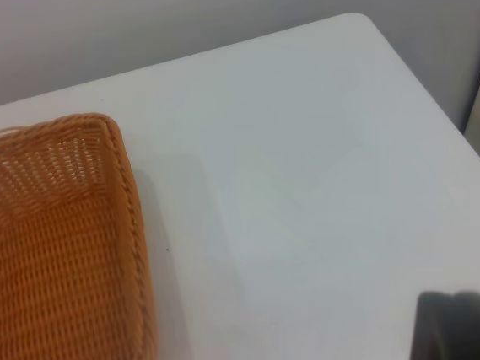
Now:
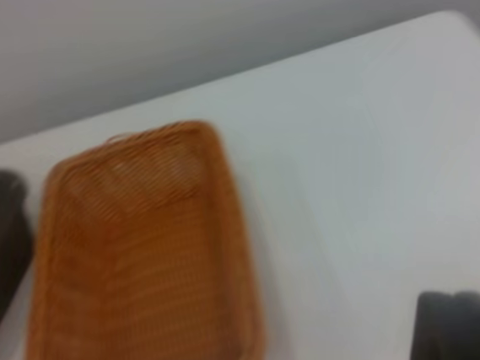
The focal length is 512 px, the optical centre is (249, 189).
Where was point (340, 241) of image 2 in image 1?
[244, 240]
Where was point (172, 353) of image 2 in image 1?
out of view
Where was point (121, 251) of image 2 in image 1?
[8, 256]
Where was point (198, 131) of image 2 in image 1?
[96, 125]
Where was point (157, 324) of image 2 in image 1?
[45, 334]
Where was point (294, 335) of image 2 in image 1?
[194, 339]
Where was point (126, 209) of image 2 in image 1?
[15, 210]
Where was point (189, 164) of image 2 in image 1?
[86, 162]
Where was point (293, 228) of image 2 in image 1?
[196, 228]
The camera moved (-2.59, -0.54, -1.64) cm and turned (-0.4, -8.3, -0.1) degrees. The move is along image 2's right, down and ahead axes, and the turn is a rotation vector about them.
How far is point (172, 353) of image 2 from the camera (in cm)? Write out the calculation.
Same point in image 1: out of view, so can't triangulate
Depth ≈ 52.5 cm
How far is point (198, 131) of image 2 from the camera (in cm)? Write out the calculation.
Same point in image 1: (96, 125)
Lens distortion: small
Corrected for the turn = (96, 125) rotated by (0.4, 8.3, 0.1) degrees = (174, 123)
Shift in x = 174 - 198 = -24 px
Pixels from centre = 174 - 249 = -75 px
Depth = (focal length · move right - pixels from centre · move ahead) / shift = (512 · (-2.59) - (-75) · (-1.64)) / (-24) = (-1326.08 - 123) / (-24) = -1449.08 / (-24) = 60.4 cm
